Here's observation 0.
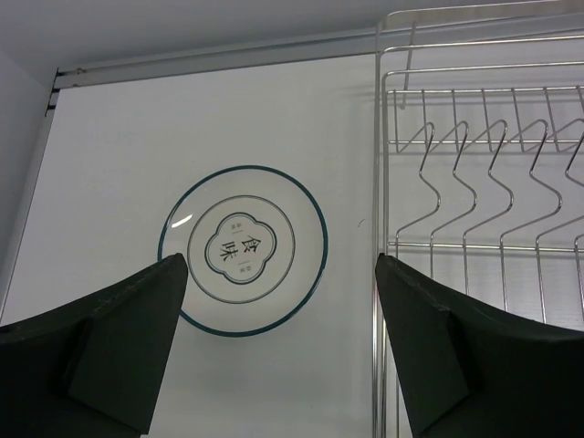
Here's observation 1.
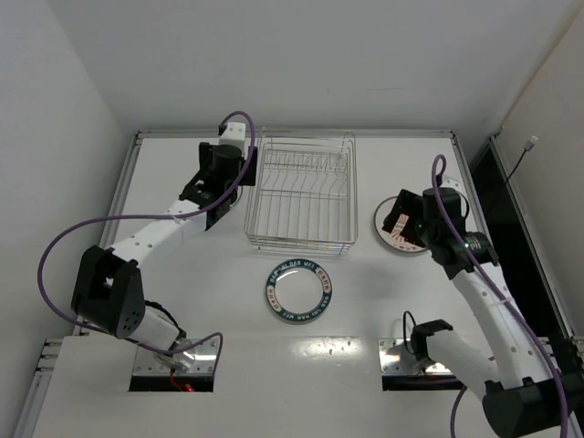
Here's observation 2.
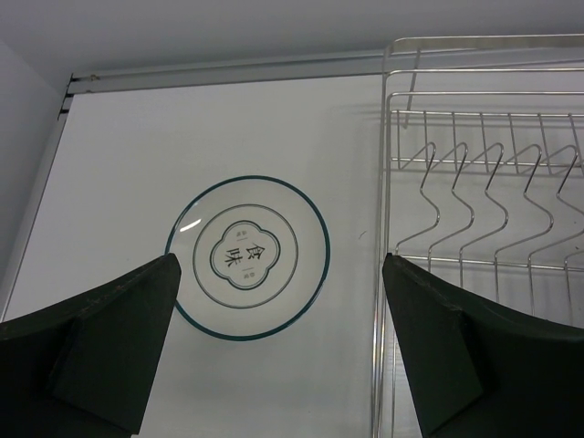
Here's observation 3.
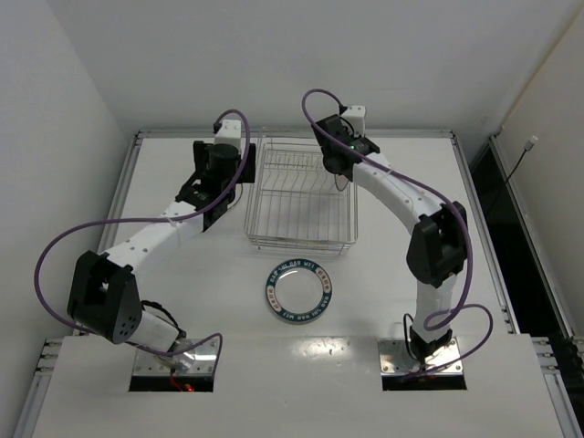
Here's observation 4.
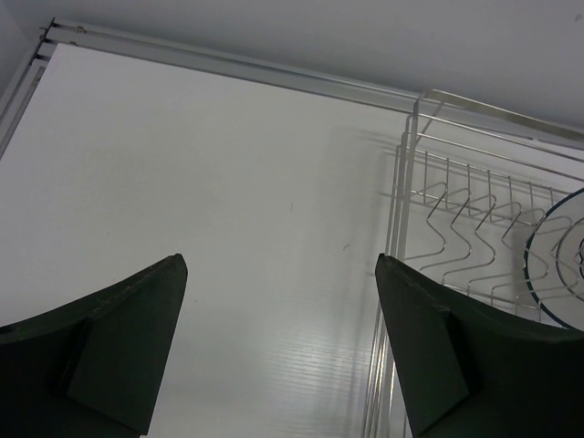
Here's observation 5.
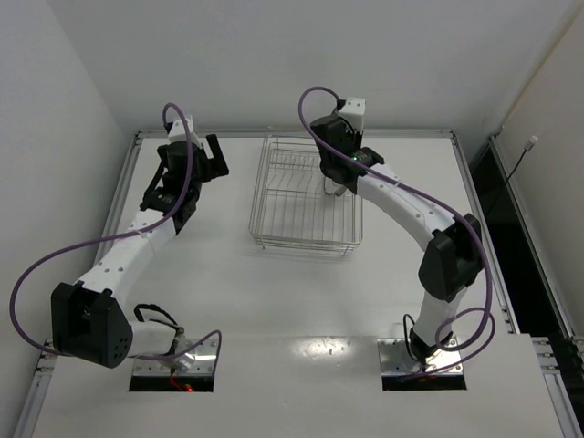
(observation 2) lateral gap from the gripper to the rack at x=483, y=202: 21.1cm right.
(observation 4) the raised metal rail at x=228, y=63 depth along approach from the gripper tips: 41.7cm.
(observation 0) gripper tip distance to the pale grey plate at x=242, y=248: 24.2cm.
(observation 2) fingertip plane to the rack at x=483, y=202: 17.7cm.
